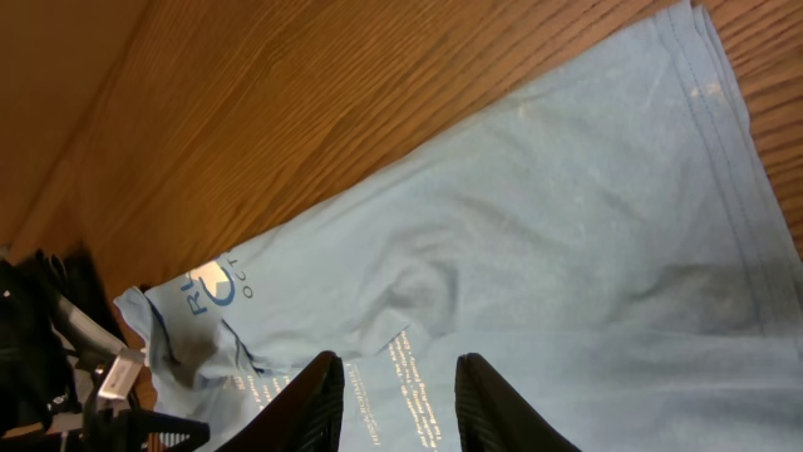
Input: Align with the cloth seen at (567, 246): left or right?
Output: right
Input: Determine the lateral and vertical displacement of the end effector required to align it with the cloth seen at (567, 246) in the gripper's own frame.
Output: right: 106 millimetres and down: 47 millimetres
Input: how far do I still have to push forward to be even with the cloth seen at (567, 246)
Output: 155 millimetres
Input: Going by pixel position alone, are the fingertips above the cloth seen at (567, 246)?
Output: no
